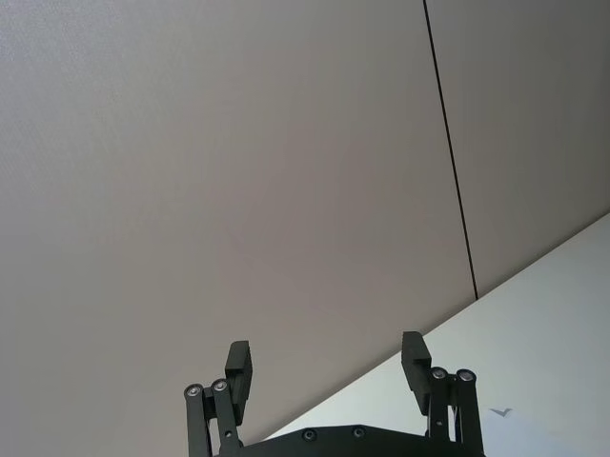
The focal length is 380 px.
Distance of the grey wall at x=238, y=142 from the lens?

33.5 cm

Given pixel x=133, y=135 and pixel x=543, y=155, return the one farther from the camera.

pixel x=543, y=155

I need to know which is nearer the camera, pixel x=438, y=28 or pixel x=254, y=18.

pixel x=254, y=18

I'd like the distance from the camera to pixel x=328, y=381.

40.8 cm

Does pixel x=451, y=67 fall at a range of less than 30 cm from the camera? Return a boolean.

false

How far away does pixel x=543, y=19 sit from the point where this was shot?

50.3 cm

